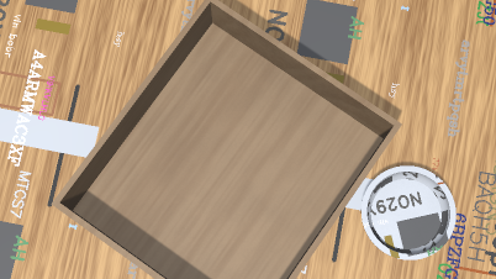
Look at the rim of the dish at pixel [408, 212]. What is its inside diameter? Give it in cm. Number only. 5
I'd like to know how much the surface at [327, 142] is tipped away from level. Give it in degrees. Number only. 0
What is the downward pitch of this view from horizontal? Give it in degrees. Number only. 78
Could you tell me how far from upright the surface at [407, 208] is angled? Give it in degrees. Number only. 90
